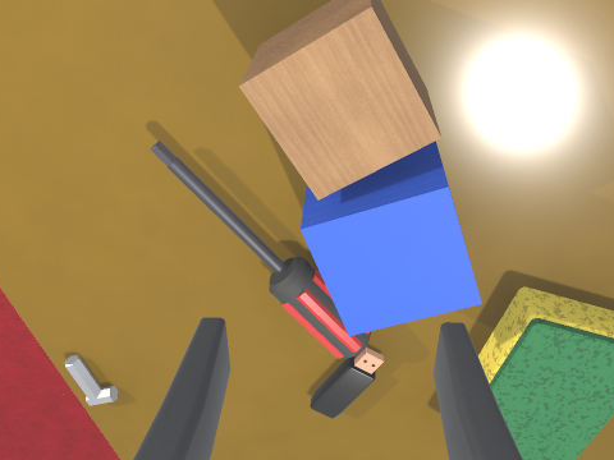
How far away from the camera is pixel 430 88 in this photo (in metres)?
0.24

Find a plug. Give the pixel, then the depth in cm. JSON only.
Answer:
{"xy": [347, 383], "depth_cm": 32.7}

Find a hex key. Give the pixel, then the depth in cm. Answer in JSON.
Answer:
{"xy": [90, 382], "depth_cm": 34.4}

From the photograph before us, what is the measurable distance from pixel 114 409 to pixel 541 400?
0.811ft

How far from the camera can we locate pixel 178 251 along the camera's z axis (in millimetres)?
297

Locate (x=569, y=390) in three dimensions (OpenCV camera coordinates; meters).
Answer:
(0.132, 0.081, 0.289)

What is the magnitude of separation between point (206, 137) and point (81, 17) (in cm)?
6.7

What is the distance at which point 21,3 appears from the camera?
237mm

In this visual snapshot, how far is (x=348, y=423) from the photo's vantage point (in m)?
0.36

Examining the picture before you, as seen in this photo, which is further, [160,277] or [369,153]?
[160,277]

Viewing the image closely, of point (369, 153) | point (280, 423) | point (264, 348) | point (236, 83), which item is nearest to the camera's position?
point (369, 153)

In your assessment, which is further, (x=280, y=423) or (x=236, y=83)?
(x=280, y=423)

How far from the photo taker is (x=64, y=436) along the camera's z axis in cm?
181.4

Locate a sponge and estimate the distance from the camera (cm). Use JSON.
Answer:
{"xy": [563, 371], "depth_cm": 28.3}

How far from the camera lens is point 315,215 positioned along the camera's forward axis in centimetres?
22.3

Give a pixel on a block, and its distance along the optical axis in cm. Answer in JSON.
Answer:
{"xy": [340, 95], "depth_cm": 19.5}

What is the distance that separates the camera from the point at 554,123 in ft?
0.81

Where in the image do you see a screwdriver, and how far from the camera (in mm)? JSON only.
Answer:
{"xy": [287, 276], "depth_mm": 276}

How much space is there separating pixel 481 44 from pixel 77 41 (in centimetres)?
16.3

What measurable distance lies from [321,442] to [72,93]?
0.25m

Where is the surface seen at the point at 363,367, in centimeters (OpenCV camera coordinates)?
(3.1, 7.5, 32.2)

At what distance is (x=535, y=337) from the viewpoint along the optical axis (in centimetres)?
27.2
